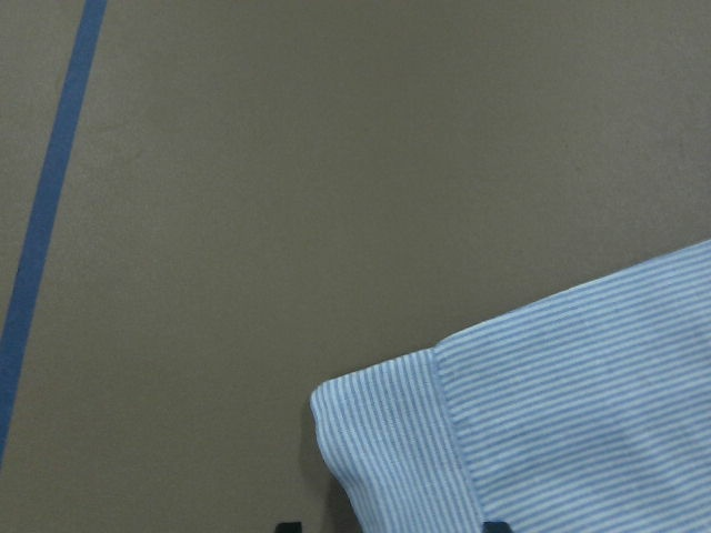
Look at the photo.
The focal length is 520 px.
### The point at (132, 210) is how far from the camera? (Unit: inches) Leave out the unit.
7.8

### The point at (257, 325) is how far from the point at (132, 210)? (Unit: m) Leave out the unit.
0.068

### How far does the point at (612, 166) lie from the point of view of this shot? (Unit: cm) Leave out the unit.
19.5

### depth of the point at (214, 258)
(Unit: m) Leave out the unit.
0.190

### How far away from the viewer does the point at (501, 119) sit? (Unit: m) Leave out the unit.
0.203

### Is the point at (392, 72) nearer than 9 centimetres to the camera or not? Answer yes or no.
no

